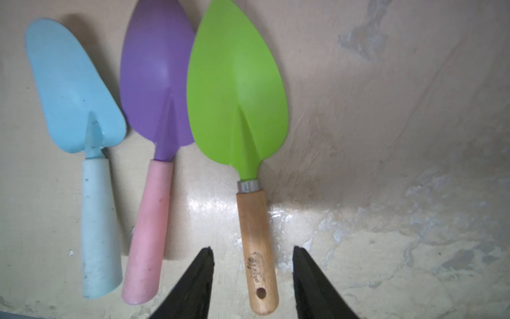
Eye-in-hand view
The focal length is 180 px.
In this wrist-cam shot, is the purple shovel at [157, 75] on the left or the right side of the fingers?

Left.

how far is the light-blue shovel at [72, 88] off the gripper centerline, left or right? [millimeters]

Left 150 mm.

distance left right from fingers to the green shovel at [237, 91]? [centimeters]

Left 1.2 cm.

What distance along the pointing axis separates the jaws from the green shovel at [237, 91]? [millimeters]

78 mm.

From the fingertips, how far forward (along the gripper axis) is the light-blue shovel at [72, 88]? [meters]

0.093 m.

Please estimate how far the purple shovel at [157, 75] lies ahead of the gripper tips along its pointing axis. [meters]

0.087 m.

